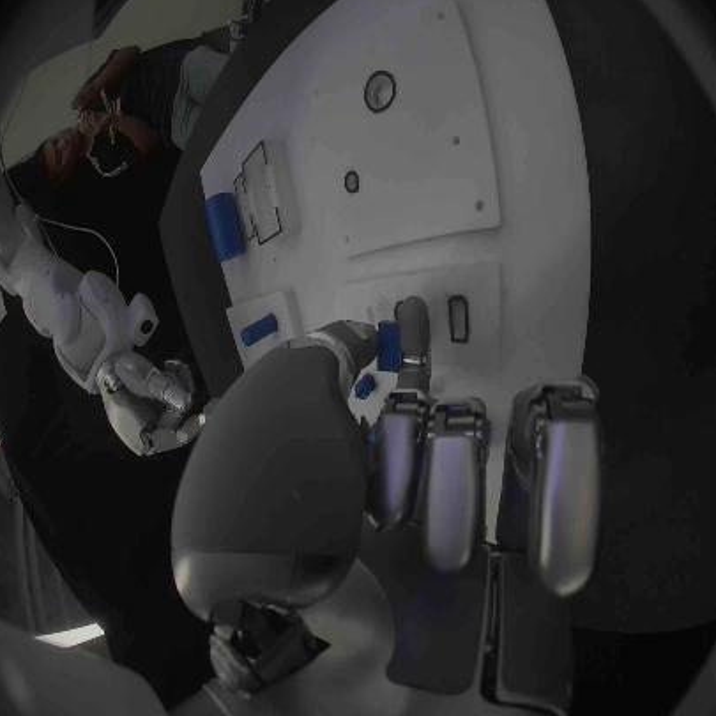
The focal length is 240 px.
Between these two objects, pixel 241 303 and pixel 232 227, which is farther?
pixel 241 303

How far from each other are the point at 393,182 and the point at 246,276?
208 mm

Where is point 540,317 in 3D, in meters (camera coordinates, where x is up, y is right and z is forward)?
(0.021, 0.105, 0.114)

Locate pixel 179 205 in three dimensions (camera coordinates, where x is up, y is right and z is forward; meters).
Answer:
(0.236, -0.337, 0.351)

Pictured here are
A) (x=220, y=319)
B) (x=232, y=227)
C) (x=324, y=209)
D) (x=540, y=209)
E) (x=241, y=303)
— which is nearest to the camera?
(x=540, y=209)

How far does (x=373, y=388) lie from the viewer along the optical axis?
21.0 cm

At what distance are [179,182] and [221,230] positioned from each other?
25.2 cm

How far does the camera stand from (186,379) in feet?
0.852

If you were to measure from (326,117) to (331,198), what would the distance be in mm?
49

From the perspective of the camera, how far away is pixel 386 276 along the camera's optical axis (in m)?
0.160

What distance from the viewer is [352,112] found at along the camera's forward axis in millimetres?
128

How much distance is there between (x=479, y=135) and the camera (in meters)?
0.095

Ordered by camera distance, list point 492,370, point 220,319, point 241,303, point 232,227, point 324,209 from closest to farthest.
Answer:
point 492,370
point 324,209
point 232,227
point 241,303
point 220,319

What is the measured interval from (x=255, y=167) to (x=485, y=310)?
202 mm

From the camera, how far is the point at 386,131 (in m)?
0.122

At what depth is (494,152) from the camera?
10.0cm

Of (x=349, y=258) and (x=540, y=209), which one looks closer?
(x=540, y=209)

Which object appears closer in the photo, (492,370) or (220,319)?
(492,370)

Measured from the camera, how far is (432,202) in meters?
0.123

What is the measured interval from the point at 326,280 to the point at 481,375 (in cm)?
13.6

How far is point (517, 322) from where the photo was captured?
12.4 centimetres

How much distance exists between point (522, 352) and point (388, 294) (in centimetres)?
9.3

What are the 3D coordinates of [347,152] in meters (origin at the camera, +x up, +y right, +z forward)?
(0.111, -0.007, 0.141)
